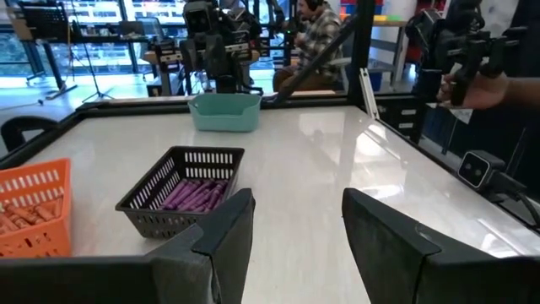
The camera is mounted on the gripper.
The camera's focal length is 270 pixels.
viewer distance to the teal basket at (224,118) = 0.604 meters
less depth (the black basket at (169,214) vs pixel (392,180)) = the black basket at (169,214)
farther of pixel (48,101) and pixel (247,246) = pixel (48,101)
pixel (476,172) vs pixel (48,84) closest = pixel (476,172)
foreground pick, pixel (95,106) vs pixel (429,173) = pixel (429,173)
d(the black basket at (169,214), the teal basket at (224,118)) = 0.340 meters
